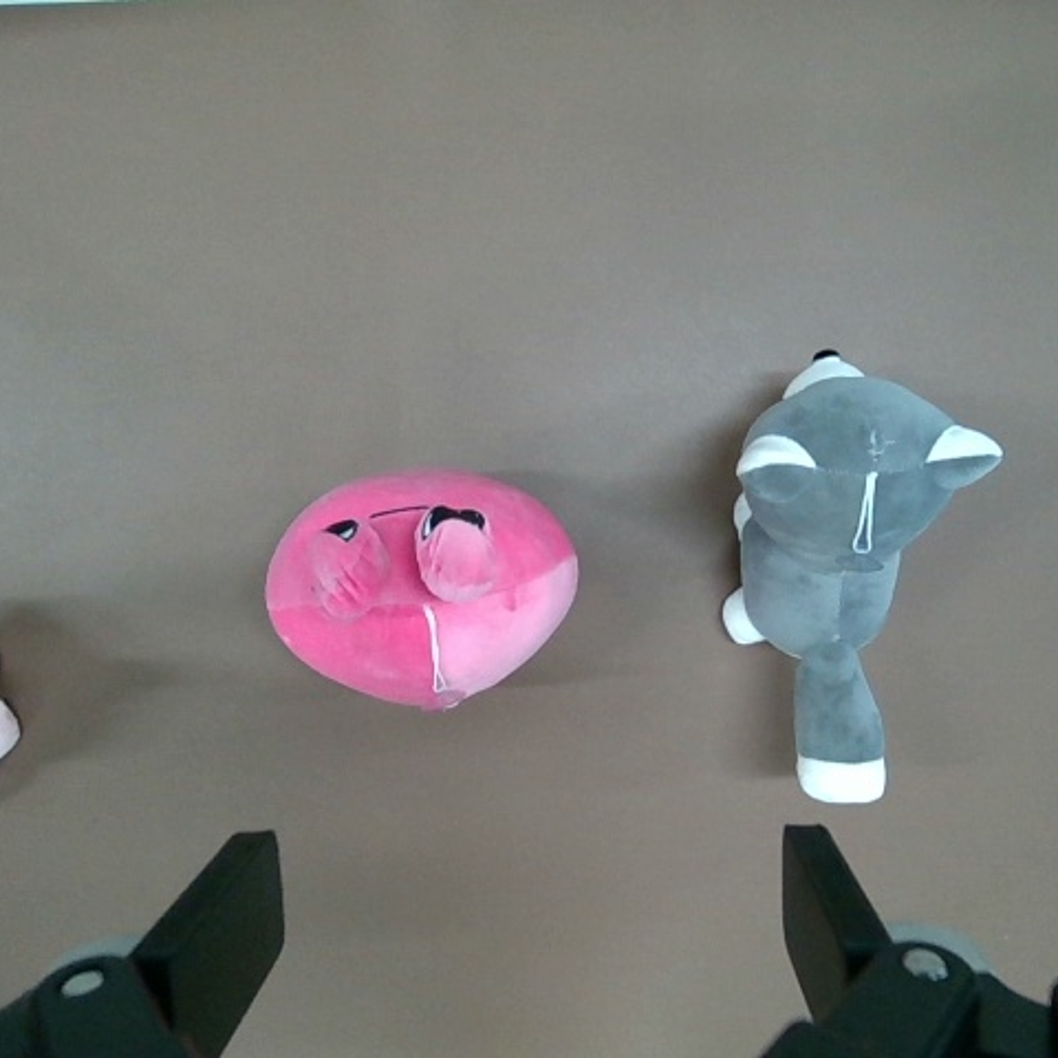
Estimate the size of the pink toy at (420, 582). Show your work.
Actual size ≈ 17.1 cm
Opposite edges: (287, 531), (552, 633)
Size in pixels = √((552 - 287)² + (633 - 531)²) = 284 px
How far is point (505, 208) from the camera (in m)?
0.59
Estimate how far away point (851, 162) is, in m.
0.59
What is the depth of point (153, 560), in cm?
61.3
